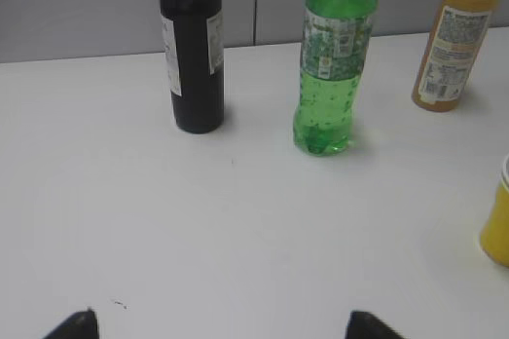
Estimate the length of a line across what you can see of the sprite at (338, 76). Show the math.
Physical size ≈ 5.4 cm
Edge pixels: (300, 73), (360, 79)
Size in the image = √((360 - 300)² + (79 - 73)²) = 60 px
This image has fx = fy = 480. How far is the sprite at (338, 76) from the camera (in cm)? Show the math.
Distance = focal length · physical size / size in the image = 480 · 5.4 / 60 = 43.2 cm
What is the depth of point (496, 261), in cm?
38.8
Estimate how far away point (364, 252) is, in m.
0.401
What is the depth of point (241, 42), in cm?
64.9
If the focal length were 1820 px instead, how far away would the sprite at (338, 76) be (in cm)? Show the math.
Distance = focal length · physical size / size in the image = 1820 · 5.4 / 60 = 163.8 cm
